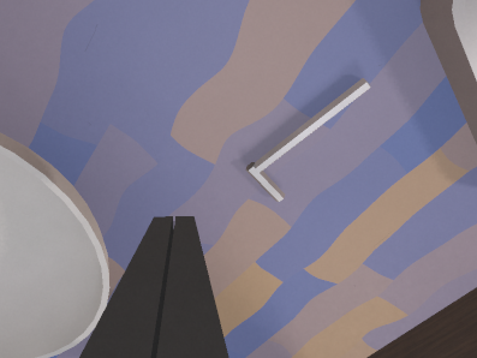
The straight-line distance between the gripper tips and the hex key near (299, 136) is 80 mm.
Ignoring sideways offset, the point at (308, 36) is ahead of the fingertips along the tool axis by 65 mm.
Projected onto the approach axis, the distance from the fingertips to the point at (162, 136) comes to 64 mm.
